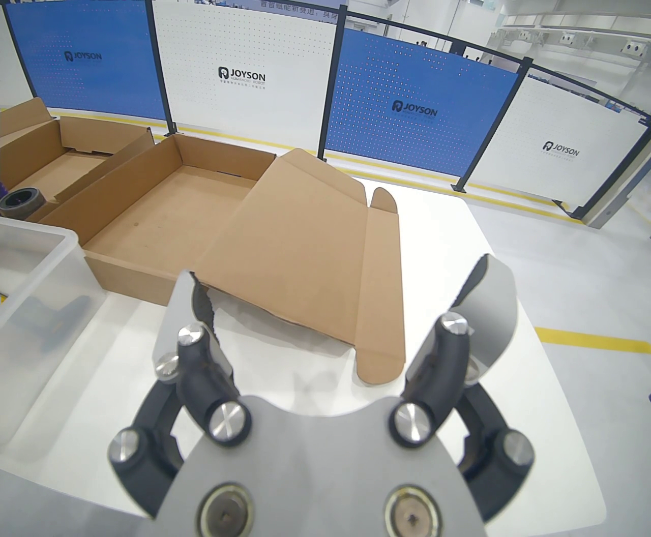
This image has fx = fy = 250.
Is the spot at (88, 89) further away from the camera than the spot at (174, 38)? (Y/N)
=> Y.
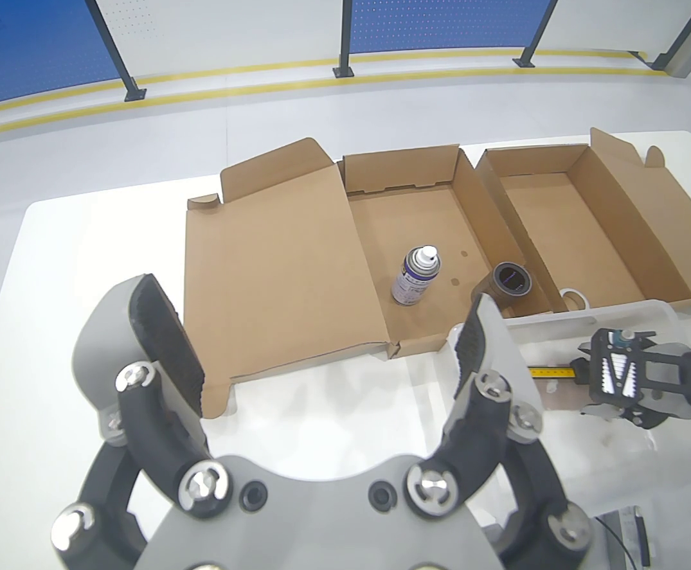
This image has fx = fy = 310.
Is the spot at (398, 32) further away from the camera than the spot at (222, 20)? (Y/N)
=> Y.
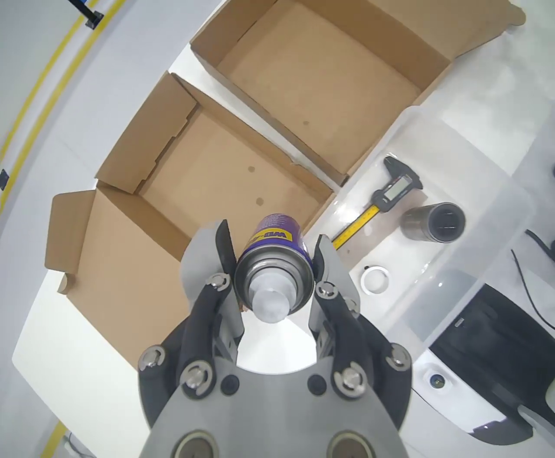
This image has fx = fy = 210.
Is the spot at (297, 293) further away from the camera than the spot at (59, 205)? (Y/N)
=> N.
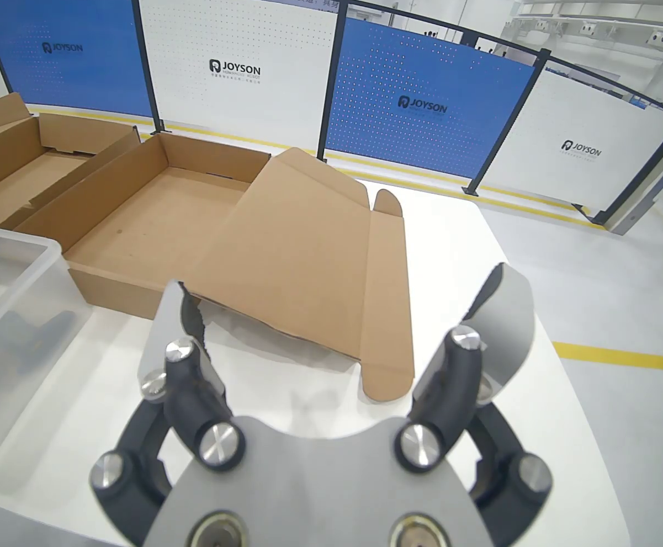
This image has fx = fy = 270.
Is the spot at (466, 210) further away from the camera than the spot at (570, 207)? (Y/N)
=> N.
